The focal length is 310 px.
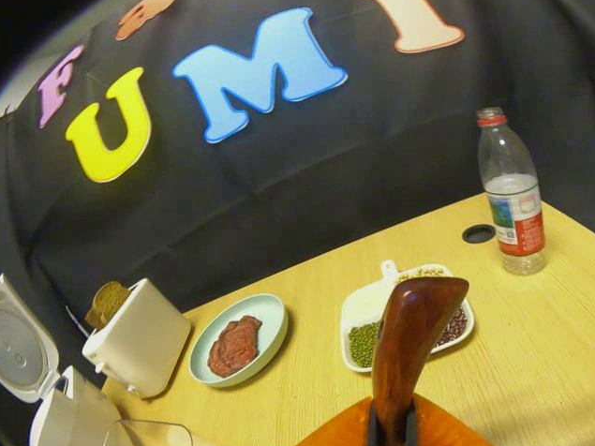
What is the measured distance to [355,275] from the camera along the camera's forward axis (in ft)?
1.531

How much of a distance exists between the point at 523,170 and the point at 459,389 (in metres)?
0.244

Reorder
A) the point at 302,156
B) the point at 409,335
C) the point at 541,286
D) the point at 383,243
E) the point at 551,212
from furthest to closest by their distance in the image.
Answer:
the point at 302,156 > the point at 383,243 > the point at 551,212 > the point at 541,286 > the point at 409,335

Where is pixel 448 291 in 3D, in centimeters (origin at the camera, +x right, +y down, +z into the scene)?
(4.6, 2.3, 8.1)

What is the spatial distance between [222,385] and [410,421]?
362mm

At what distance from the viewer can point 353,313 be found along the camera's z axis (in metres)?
0.362

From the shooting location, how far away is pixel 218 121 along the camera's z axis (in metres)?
0.672

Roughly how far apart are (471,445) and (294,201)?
65.9cm

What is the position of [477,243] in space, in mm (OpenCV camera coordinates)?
(249, 26, 366)

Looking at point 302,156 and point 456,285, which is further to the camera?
point 302,156

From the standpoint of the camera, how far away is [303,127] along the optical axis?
638mm

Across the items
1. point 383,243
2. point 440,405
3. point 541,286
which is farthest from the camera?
point 383,243

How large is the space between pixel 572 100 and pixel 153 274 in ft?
3.998

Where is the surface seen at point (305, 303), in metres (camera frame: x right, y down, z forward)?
(0.011, 0.146, 0.473)

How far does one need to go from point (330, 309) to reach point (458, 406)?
0.838 ft

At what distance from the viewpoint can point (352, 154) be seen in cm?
63.3

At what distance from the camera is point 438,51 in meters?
0.501

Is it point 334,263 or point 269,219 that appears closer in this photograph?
point 334,263

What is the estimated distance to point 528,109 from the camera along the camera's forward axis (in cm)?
46.5

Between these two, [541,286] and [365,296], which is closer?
[541,286]

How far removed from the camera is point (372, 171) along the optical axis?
63.8cm

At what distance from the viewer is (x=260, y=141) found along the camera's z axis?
2.197 feet

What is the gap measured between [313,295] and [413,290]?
41.6cm
